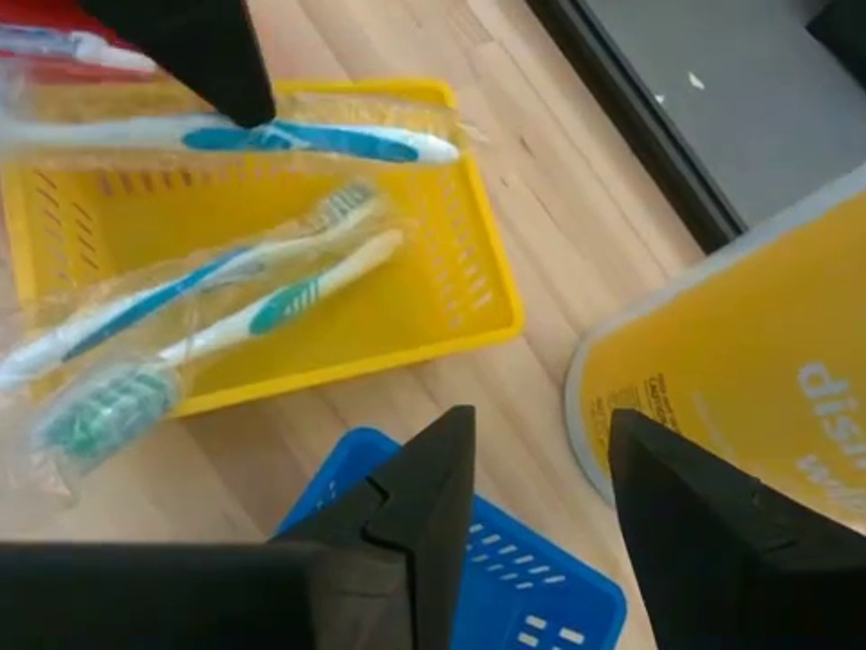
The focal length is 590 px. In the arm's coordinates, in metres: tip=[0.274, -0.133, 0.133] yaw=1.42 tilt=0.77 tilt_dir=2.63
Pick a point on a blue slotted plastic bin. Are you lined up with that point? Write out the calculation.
Blue slotted plastic bin: at (538, 602)
Going straight down, the gripper lands at: (409, 491)
Gap right in the image ≈ 0.049 m
Gap up in the image ≈ -0.042 m
Image right, in the arm's axes = (cos(yaw), sin(yaw)) = (cos(1.42), sin(1.42)) = (0.150, 0.989)
Image up, in the arm's axes = (-sin(yaw), cos(yaw)) = (-0.989, 0.150)
Move = gap right × image right + gap up × image up = 0.049 × (0.150, 0.989) + (-0.042) × (-0.989, 0.150) = (0.049, 0.042) m
Target = tip + move = (0.274, -0.133) + (0.049, 0.042) = (0.323, -0.091) m
Distance to move = √(0.049² + 0.042²) = 0.065 m
Lined up (within 0.02 m)? 0.065 ≥ 0.02, so no
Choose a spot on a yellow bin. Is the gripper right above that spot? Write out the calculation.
Yellow bin: at (101, 222)
Going straight down, the gripper lands at: (409, 491)
Gap right in the image ≈ -0.128 m
Gap up in the image ≈ 0.095 m
Image right, in the arm's axes = (cos(yaw), sin(yaw)) = (cos(1.42), sin(1.42)) = (0.150, 0.989)
Image up, in the arm's axes = (-sin(yaw), cos(yaw)) = (-0.989, 0.150)
Move = gap right × image right + gap up × image up = -0.128 × (0.150, 0.989) + 0.095 × (-0.989, 0.150) = (-0.113, -0.112) m
Target = tip + move = (0.274, -0.133) + (-0.113, -0.112) = (0.161, -0.245) m
Distance to move = √((-0.113)² + (-0.112)²) = 0.159 m
Lined up (within 0.02 m)? 0.159 ≥ 0.02, so no
